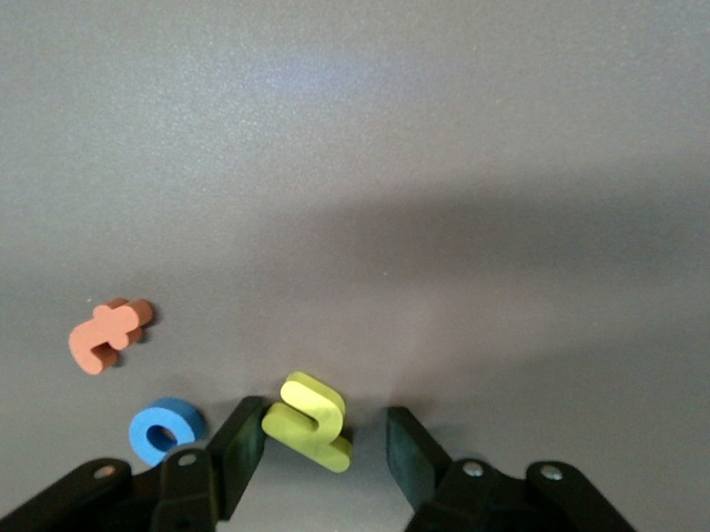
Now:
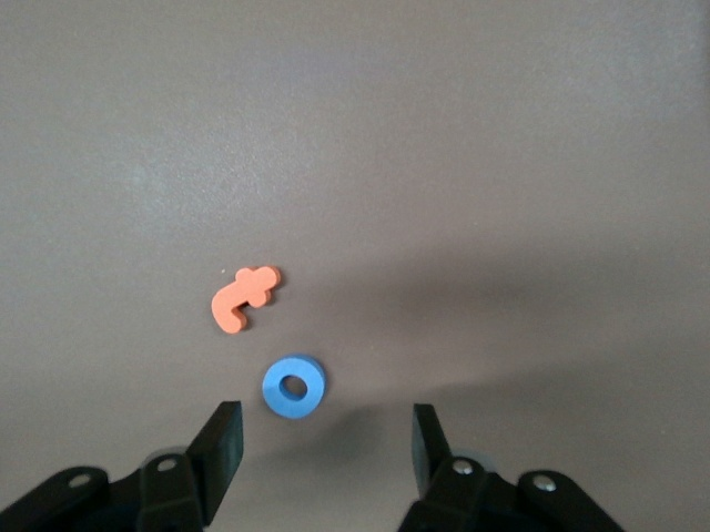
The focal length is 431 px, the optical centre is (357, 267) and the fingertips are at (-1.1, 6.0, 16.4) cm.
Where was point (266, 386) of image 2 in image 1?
[133, 435]
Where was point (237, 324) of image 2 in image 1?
[99, 364]
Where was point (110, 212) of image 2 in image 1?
out of view
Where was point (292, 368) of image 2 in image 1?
[159, 418]
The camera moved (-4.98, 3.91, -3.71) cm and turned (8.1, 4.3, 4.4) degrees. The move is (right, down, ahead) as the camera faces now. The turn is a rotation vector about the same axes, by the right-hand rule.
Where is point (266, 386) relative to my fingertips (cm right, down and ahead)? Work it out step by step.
In image 1: (133, 435)
Lens distortion: small
Without the rotation = (133, 435) rotated by (-8.1, -4.3, -4.4) degrees = (89, 540)
Parallax in x = 89 - 266 = -177 px
Pixels from centre = 89 - 357 = -268 px
Depth = (focal length × move right - pixels from centre × move ahead) / parallax = (431 × (-4.98) - (-268) × (-3.71)) / (-177) = (-2146.38 - 994.28) / (-177) = -3140.66 / (-177) = 17.7 cm
Right of the camera = (x - centre x) × depth / focal length = (266 - 357) × 17.7 / 431 = -3.7 cm
Down from the camera = (y - centre y) × depth / focal length = (386 - 267) × 17.7 / 431 = 4.9 cm
From the fingertips = (right, down, depth) - fingertips = (-3.7, 4.9, 17.7) - (-1.1, 6.0, 16.4) = (-2.6, -1.1, 1.3) cm
Would the fingertips close on that exact spot? maybe
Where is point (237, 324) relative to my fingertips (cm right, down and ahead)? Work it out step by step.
In image 1: (99, 364)
Lens distortion: small
Without the rotation = (99, 364) rotated by (-8.1, -4.3, -4.4) degrees = (50, 461)
Parallax in x = 50 - 237 = -187 px
Pixels from centre = 50 - 357 = -307 px
Depth = (focal length × move right - pixels from centre × move ahead) / parallax = (431 × (-4.98) - (-307) × (-3.71)) / (-187) = (-2146.38 - 1138.97) / (-187) = -3285.35 / (-187) = 17.6 cm
Right of the camera = (x - centre x) × depth / focal length = (237 - 357) × 17.6 / 431 = -4.9 cm
Down from the camera = (y - centre y) × depth / focal length = (324 - 267) × 17.6 / 431 = 2.3 cm
From the fingertips = (right, down, depth) - fingertips = (-4.9, 2.3, 17.6) - (-1.1, 6.0, 16.4) = (-3.8, -3.7, 1.2) cm
Would the fingertips close on that exact spot? no
